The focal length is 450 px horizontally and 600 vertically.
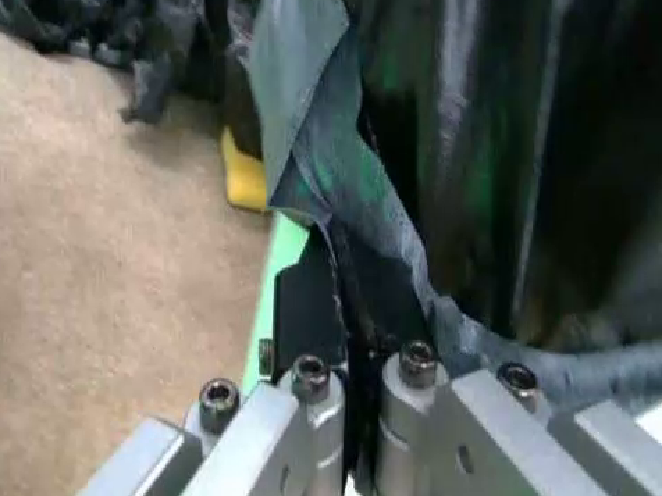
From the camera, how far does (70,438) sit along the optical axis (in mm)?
357

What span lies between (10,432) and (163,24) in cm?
41.7

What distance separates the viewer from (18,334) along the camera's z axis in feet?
1.229

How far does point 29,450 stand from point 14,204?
207 millimetres

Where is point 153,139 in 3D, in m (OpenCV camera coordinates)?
(-0.248, -0.114, 0.603)

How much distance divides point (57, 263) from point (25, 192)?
7.9 centimetres

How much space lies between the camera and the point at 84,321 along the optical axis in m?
0.415

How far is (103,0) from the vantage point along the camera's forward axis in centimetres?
64.3

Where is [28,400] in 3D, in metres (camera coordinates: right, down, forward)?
(-0.256, 0.097, 0.353)

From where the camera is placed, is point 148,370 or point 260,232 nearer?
point 148,370

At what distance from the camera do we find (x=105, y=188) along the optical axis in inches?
20.23

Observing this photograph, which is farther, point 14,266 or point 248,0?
point 248,0

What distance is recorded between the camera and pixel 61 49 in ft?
1.948

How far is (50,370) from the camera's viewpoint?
1.233 feet

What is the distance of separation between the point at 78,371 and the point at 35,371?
0.116 feet

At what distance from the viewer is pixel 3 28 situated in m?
0.554
